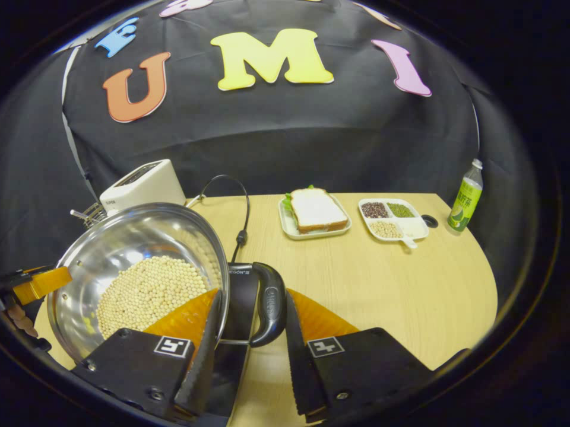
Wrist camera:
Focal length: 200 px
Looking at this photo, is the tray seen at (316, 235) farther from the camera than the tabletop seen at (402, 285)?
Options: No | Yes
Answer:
Yes
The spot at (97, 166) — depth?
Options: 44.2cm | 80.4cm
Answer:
44.2cm
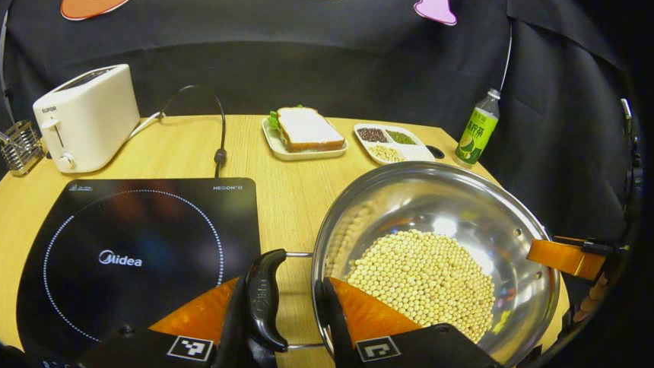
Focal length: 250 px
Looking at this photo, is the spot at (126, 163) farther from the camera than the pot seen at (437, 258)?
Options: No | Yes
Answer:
Yes
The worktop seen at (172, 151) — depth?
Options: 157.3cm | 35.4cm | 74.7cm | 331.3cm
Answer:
35.4cm
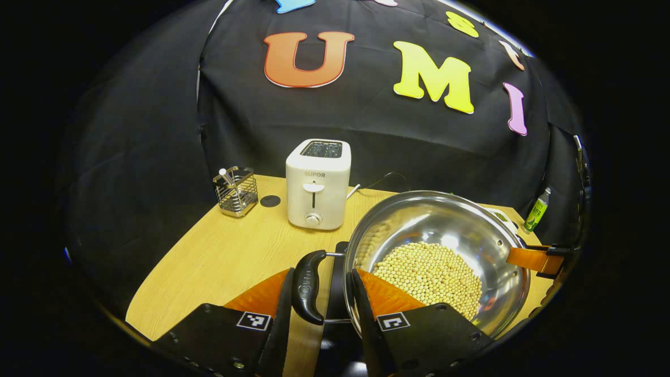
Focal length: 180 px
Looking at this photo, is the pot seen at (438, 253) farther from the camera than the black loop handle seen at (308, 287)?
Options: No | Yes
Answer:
Yes
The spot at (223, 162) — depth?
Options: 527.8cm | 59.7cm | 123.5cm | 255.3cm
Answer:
59.7cm
